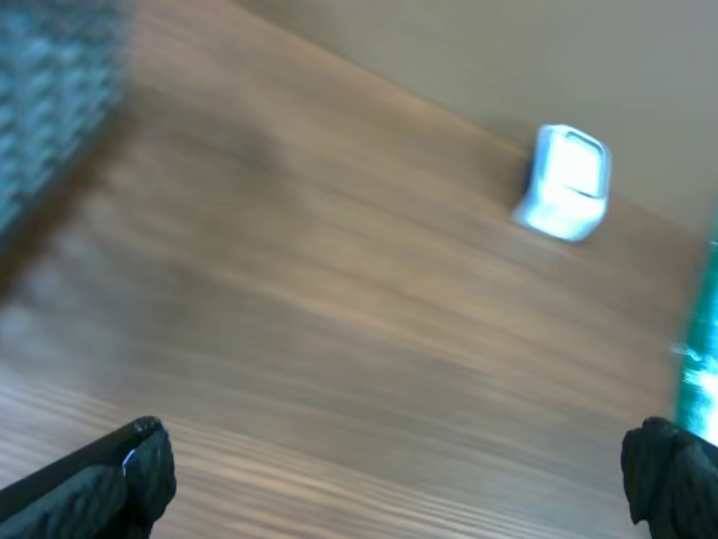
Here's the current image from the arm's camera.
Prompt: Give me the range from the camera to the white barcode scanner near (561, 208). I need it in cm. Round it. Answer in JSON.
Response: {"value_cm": 61}

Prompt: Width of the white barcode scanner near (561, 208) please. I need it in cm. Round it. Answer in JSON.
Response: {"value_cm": 11}

